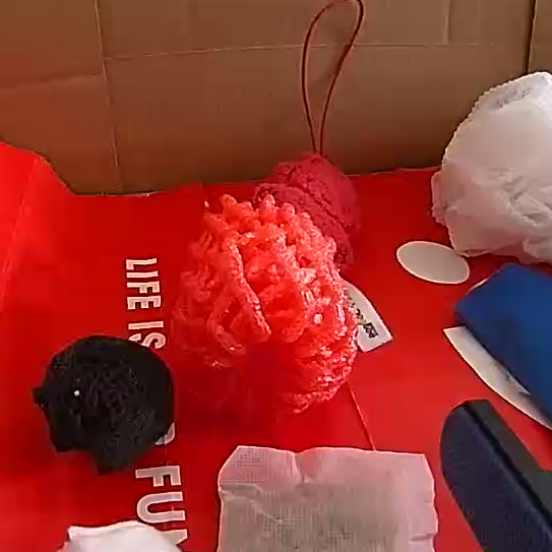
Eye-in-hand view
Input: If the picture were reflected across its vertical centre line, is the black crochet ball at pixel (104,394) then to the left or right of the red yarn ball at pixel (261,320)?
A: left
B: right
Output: B
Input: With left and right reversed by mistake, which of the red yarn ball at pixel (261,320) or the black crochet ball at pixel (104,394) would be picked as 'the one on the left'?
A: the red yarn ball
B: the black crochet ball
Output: A
